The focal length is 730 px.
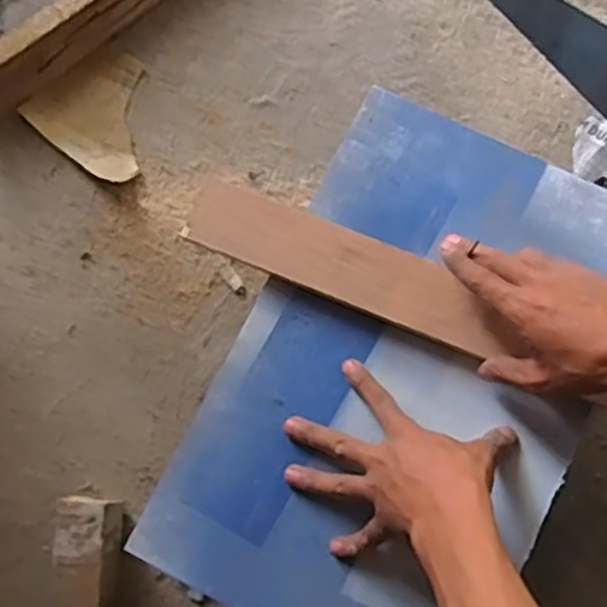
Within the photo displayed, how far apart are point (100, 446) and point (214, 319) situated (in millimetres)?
153

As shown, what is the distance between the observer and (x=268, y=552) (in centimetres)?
55.7

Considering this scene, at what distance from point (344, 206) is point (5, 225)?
13.61 inches

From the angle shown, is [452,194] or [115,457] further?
[115,457]

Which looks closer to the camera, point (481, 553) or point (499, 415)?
point (481, 553)

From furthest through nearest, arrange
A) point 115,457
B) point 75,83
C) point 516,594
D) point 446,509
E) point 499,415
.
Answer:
point 75,83 > point 115,457 > point 499,415 > point 446,509 > point 516,594

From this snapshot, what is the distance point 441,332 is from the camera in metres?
0.56

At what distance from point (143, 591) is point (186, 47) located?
0.52 metres

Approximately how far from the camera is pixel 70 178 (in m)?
0.73

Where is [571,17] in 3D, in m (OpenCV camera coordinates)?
(0.266, -0.283, 0.705)

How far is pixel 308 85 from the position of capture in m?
0.73

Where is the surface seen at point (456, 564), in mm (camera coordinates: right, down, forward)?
(83, 142, 390)

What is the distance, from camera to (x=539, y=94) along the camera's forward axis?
0.70m

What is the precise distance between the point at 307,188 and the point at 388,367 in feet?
0.71

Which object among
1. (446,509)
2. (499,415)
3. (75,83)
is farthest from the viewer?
(75,83)

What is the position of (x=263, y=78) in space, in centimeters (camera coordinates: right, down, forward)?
(-3.8, -22.3, 73.2)

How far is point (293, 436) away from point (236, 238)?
163mm

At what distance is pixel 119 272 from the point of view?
710 millimetres

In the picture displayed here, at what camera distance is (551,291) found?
0.49m

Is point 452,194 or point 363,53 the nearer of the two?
point 452,194

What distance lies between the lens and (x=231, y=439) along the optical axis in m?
0.58

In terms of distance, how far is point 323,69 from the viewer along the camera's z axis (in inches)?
28.74

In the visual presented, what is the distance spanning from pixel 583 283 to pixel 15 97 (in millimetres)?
567
